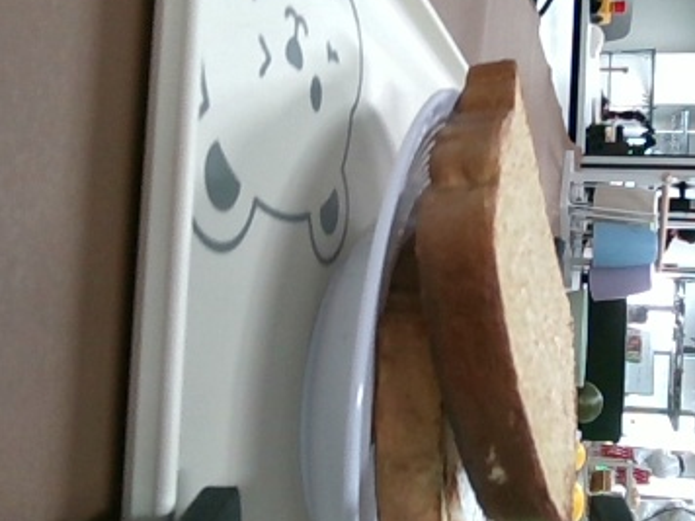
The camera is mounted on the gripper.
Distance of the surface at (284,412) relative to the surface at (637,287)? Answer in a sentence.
distance from the surface at (637,287) to the surface at (284,412) is roughly 42.9 inches
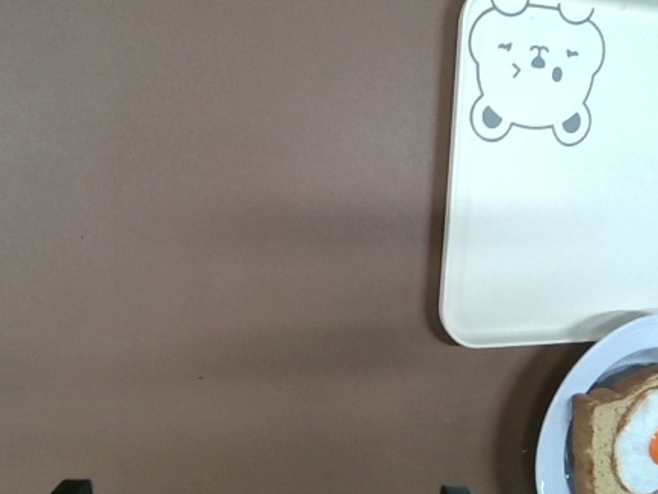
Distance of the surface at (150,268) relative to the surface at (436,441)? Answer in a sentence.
distance from the surface at (436,441) to the surface at (150,268) is roughly 10.3 inches
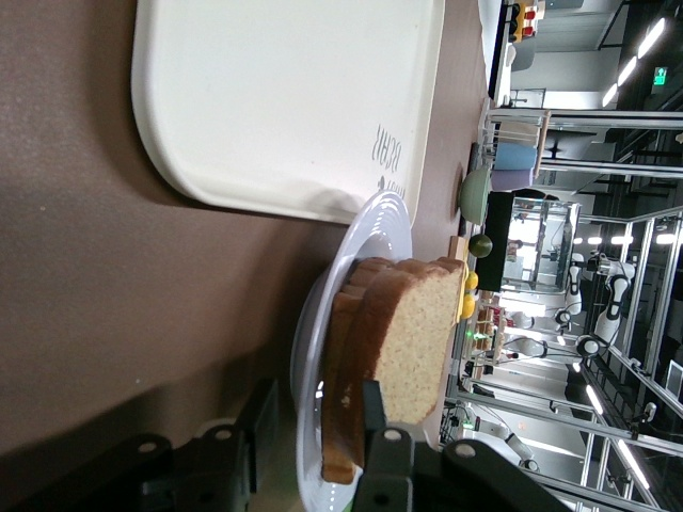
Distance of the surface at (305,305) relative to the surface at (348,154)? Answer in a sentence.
distance from the surface at (348,154) to the surface at (305,305) is roughly 4.3 inches
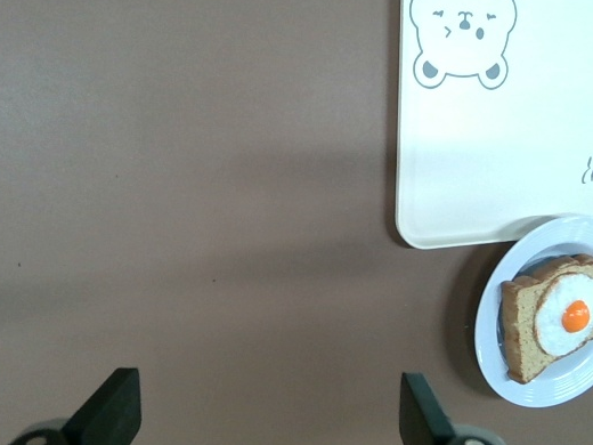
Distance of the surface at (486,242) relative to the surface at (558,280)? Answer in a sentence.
distance from the surface at (558,280) to the surface at (486,242) is roughly 3.2 inches
